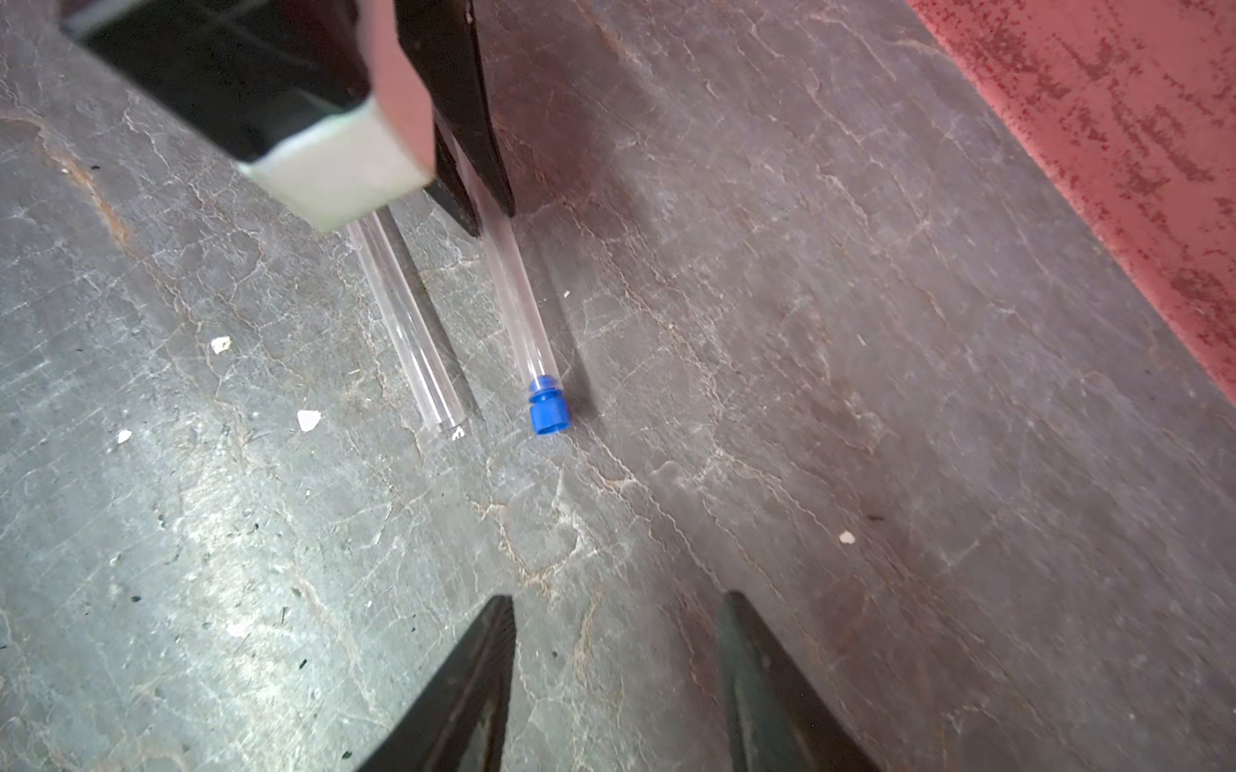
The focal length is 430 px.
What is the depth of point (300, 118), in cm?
7.6
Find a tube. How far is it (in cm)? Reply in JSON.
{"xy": [371, 231], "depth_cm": 20.3}
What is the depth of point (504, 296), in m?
0.21
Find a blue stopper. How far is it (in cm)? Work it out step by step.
Pixel: (551, 416)
Edges: (542, 375), (553, 432)
Apparent size = sqrt((553 - 542)^2 + (432 - 375)^2) = 58 px
Real size: about 2.3 cm
Depth = focal length * real size / apparent size = 430 * 2.3 / 58 = 17.1 cm
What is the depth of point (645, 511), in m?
0.19
